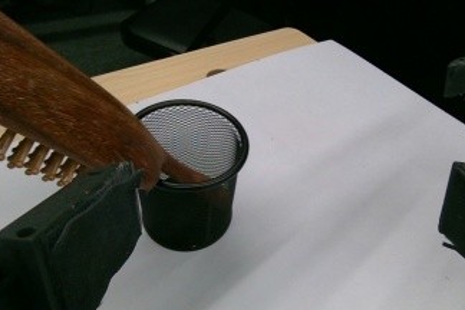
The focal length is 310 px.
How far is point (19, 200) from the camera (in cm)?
27.3
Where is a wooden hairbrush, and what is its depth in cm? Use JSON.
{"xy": [33, 96], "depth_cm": 12.0}
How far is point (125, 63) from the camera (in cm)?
145.4
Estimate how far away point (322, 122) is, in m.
0.425
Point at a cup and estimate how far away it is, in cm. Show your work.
Location: (197, 131)
Endpoints: (191, 99), (197, 249)
Apparent size = √((197 - 191)² + (249 - 99)²) = 150 px
Physical size ≈ 12.8 cm
Depth = focal length × physical size / apparent size = 310 × 12.8 / 150 = 26.5 cm
